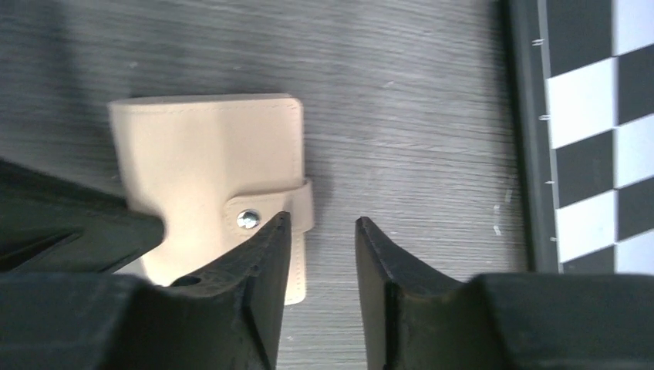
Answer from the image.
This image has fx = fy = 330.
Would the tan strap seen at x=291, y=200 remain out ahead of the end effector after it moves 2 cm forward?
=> no
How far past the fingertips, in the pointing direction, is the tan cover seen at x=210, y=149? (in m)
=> About 0.018 m along the axis.
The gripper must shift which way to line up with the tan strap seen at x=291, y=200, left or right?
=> I'm going with left.
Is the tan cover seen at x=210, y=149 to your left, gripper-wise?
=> yes
